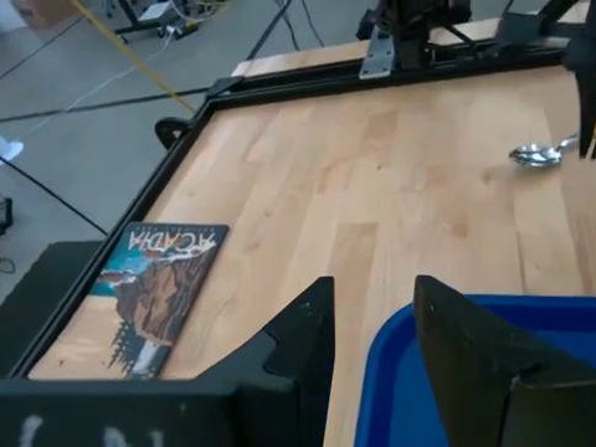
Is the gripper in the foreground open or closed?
Open

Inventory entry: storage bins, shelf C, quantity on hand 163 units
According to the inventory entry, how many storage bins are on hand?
163 units

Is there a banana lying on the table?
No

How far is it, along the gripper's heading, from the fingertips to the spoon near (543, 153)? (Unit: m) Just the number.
0.348

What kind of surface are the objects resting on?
A light wooden tabletop

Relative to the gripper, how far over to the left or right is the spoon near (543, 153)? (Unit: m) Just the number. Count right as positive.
+0.215

